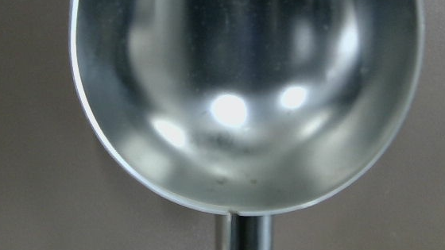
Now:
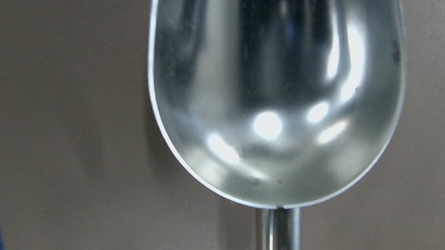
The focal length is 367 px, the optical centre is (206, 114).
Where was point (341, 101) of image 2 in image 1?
[342, 60]
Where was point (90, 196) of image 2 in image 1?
[60, 178]
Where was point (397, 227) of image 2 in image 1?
[400, 206]
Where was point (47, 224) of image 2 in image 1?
[12, 210]
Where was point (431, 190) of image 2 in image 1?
[436, 166]
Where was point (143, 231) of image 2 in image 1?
[121, 216]
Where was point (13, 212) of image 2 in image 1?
out of view
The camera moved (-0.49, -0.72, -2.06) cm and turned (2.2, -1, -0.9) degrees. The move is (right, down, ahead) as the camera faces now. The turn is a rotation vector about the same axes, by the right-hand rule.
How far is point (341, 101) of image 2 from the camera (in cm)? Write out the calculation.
Match in image 1: (342, 60)
Lens distortion: small
Corrected for the turn = (342, 60) rotated by (-2.2, 1, 0.9) degrees = (349, 76)
Shift in y = 76 − 101 = -25 px
Pixels from centre = 76 − 114 = -38 px
Depth = (focal length × move down − pixels from centre × move ahead) ÷ shift = (367 × (-0.72) − (-38) × (-2.06)) ÷ (-25) = (-264.24 − 78.28) ÷ (-25) = -342.52 ÷ (-25) = 13.7 cm
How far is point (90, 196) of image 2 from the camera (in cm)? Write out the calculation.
Match in image 1: (60, 178)
Lens distortion: small
Corrected for the turn = (60, 178) rotated by (-2.2, 1, 0.9) degrees = (65, 190)
Shift in x = 65 − 90 = -25 px
Pixels from centre = 65 − 206 = -141 px
Depth = (focal length × move right − pixels from centre × move ahead) ÷ shift = (367 × (-0.49) − (-141) × (-2.06)) ÷ (-25) = (-179.83 − 290.46) ÷ (-25) = -470.29 ÷ (-25) = 18.8 cm
